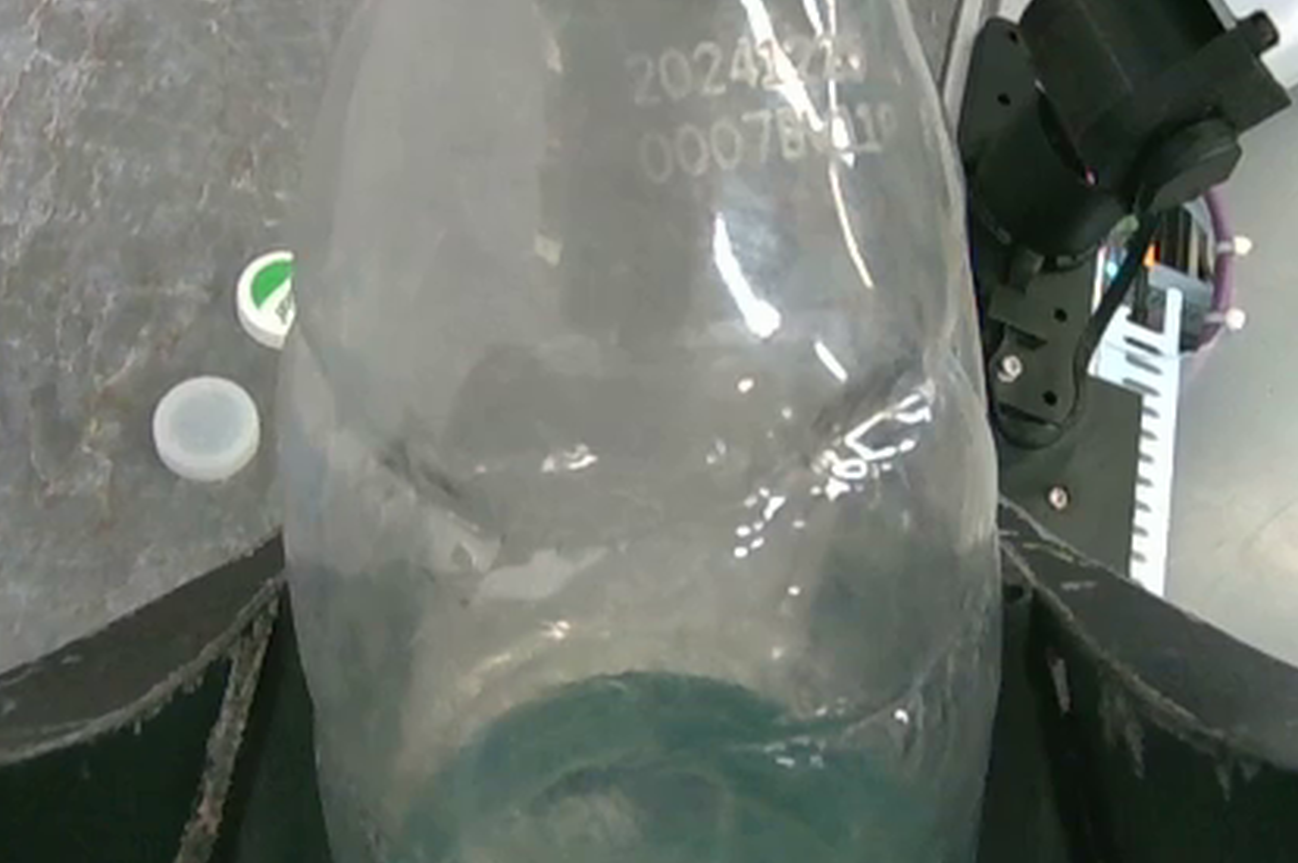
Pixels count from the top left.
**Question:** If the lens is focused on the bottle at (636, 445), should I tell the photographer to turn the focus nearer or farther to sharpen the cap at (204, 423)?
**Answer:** Farther.

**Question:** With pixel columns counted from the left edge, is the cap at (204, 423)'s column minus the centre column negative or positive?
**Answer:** Negative.

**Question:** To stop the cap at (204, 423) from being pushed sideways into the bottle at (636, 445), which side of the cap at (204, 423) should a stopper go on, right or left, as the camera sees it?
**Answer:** Right.

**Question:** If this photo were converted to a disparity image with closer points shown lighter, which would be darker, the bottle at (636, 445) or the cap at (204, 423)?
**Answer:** The cap.

